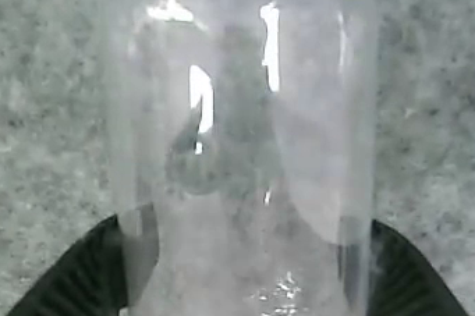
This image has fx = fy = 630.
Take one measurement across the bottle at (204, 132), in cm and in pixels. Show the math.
True size: about 4.9 cm
Edge pixels: (110, 132), (374, 132)
Size in pixels = 374 - 110 = 264 px
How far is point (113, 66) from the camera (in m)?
0.111
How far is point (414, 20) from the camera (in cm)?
11.3
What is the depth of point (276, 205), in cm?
11.9
